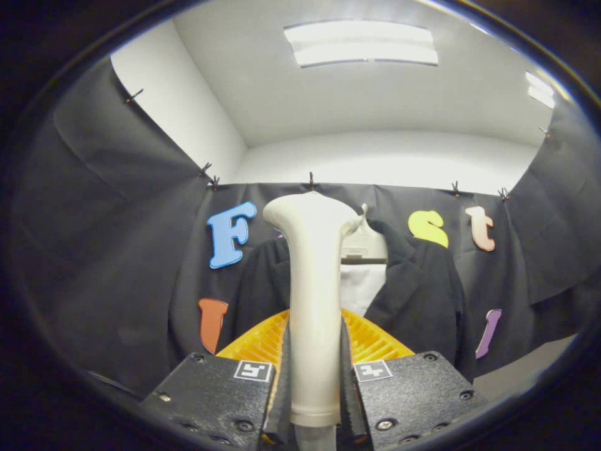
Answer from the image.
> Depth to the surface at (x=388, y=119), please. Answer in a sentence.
Looking through the camera, the surface at (x=388, y=119) is about 58.8in away.
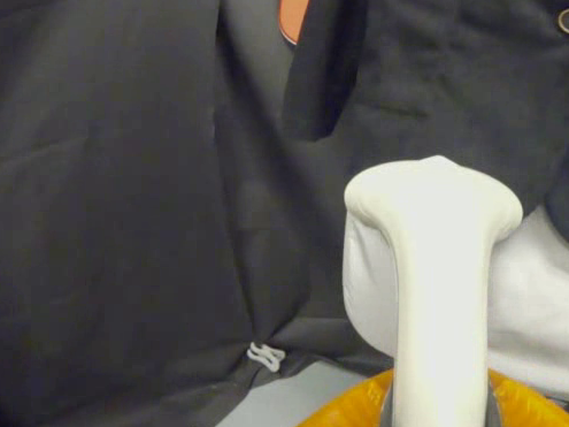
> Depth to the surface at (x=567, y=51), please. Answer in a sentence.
Looking through the camera, the surface at (x=567, y=51) is about 7.1in away.
